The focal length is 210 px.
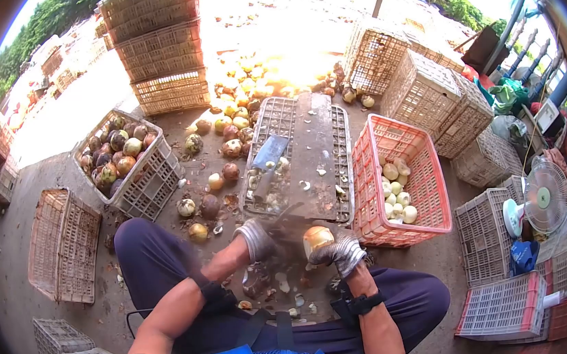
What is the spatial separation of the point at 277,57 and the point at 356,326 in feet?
4.47

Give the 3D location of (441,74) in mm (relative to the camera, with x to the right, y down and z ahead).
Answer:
(797, -540, 762)

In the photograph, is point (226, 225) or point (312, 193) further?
point (226, 225)

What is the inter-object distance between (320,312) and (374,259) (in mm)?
314

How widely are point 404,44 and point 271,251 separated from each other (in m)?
1.28

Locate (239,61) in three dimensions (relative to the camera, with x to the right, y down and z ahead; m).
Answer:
(-0.267, -0.704, 1.132)

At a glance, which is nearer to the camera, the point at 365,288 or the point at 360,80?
the point at 365,288

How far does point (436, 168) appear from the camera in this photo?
0.72m

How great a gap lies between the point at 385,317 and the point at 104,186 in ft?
2.97

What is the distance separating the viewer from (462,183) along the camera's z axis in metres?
1.04

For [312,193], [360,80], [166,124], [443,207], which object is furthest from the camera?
[360,80]

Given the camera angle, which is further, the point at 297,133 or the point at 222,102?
the point at 222,102

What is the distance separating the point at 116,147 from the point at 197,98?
56.3cm

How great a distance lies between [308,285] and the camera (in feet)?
2.33

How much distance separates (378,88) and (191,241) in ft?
4.60

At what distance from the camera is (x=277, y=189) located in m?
0.63

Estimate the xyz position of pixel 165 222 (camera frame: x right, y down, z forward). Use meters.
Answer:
(-0.503, 0.187, 0.784)

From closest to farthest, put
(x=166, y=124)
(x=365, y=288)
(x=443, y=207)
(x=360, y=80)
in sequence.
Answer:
(x=365, y=288) → (x=443, y=207) → (x=166, y=124) → (x=360, y=80)

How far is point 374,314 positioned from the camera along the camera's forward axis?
29.7cm

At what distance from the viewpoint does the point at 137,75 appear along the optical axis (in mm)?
814

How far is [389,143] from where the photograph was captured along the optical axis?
3.087 feet

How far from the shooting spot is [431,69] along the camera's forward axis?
767mm

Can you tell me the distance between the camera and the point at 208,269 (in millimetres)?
333
